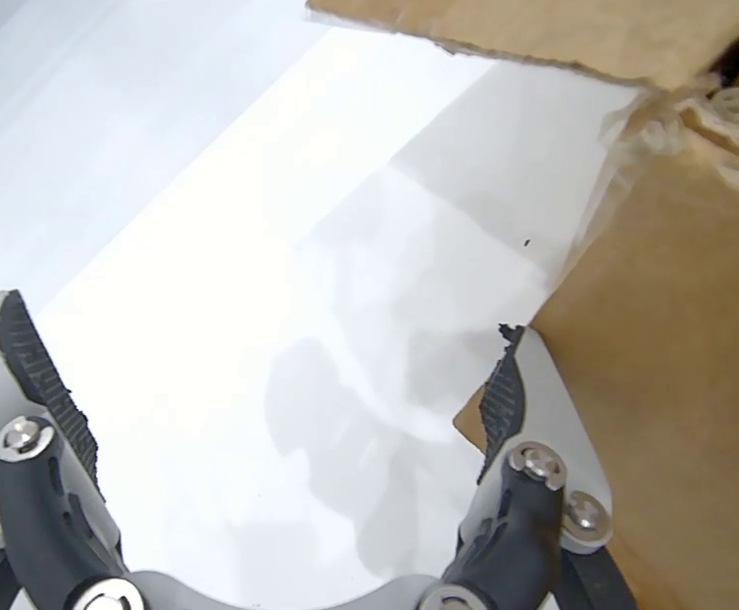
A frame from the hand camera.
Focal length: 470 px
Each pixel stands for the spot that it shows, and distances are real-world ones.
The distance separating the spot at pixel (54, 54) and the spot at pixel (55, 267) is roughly 0.85 metres.
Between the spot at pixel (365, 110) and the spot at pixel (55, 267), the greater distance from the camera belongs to the spot at pixel (55, 267).
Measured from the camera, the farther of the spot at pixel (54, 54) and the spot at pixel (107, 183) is the spot at pixel (54, 54).
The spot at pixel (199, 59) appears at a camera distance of 1.29 metres.
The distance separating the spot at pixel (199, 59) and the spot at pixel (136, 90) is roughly 0.22 metres.
